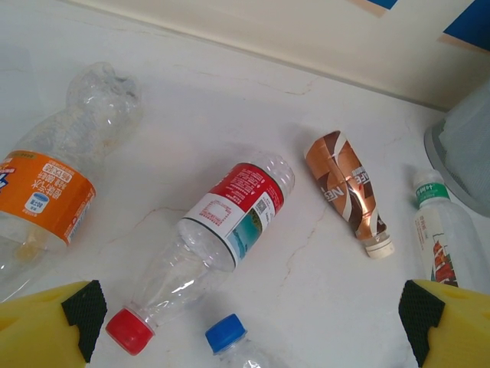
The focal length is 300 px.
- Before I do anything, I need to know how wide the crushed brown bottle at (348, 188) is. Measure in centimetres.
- ~5.3 centimetres
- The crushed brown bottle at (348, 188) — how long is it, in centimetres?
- ~16.3 centimetres
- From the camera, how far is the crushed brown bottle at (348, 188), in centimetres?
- ~35.9 centimetres
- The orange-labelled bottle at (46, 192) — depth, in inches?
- ~8.3 inches
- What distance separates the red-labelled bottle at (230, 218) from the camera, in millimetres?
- ~265 millimetres
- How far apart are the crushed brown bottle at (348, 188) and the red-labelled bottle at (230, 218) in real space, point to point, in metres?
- ~0.168 metres
